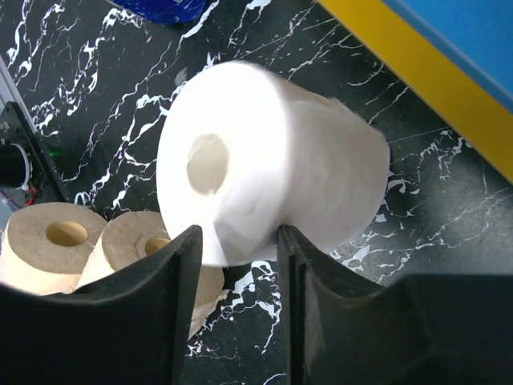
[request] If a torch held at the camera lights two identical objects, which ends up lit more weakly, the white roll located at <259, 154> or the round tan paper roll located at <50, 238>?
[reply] the round tan paper roll
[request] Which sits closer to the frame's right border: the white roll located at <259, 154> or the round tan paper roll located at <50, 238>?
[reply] the white roll
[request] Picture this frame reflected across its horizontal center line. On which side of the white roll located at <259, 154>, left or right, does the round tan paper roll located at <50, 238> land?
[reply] left
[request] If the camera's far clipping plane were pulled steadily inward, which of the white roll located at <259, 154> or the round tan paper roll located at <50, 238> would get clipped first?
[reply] the round tan paper roll
